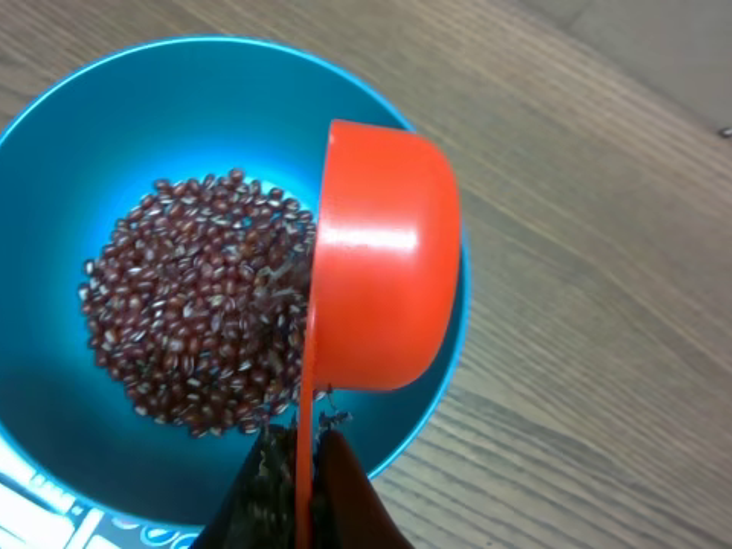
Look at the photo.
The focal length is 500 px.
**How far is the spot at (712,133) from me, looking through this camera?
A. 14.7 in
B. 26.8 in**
A

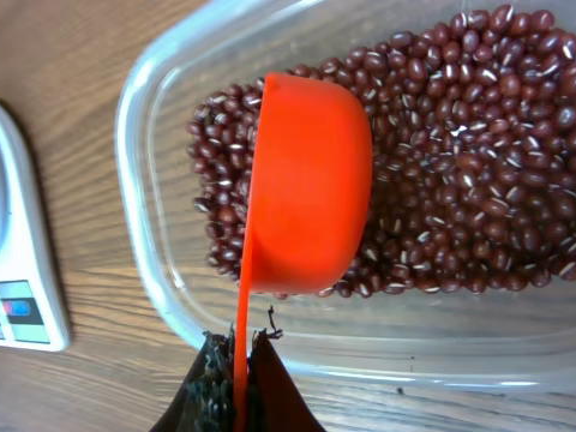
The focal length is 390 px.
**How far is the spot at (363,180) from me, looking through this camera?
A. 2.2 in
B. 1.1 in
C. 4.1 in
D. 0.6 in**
C

